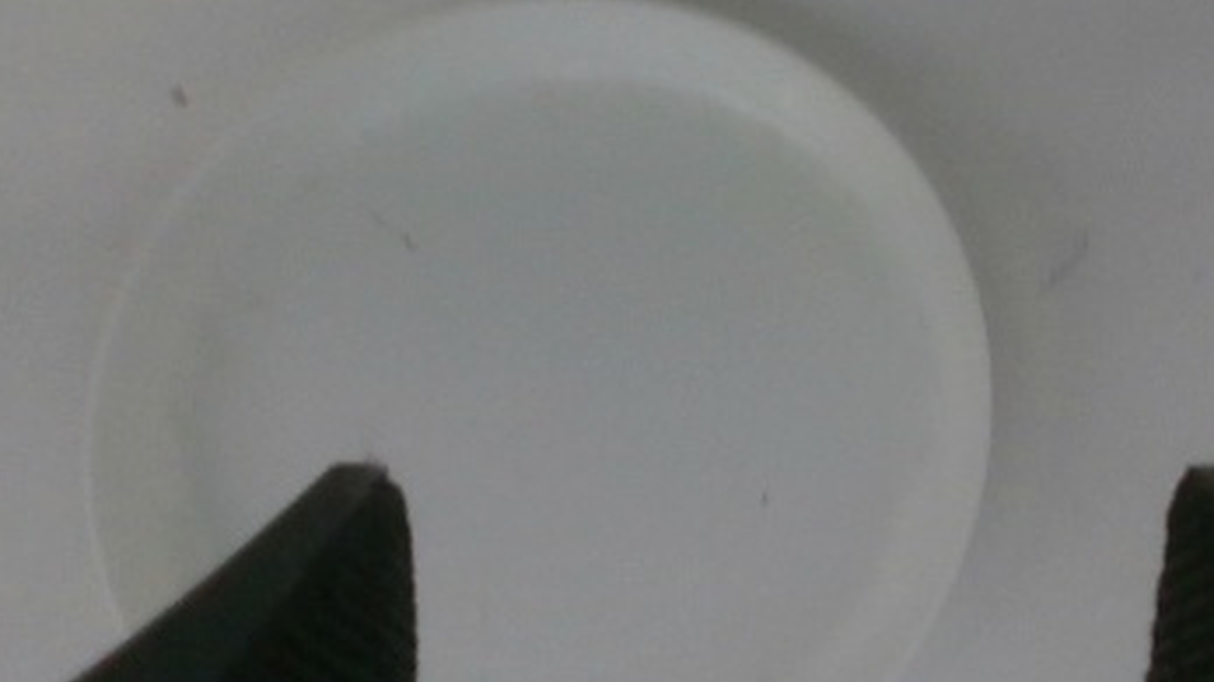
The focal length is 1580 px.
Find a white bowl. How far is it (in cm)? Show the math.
Pixel: (544, 379)
Edge pixels: (92, 386), (988, 386)
Size in pixels = 988 − 92 = 896 px
Physical size ≈ 18.7 cm
Depth = focal length × physical size / size in pixels = 1580 × 18.7 / 896 = 33.0 cm
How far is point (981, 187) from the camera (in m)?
0.353
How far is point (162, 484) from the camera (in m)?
0.328
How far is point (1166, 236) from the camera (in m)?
0.344
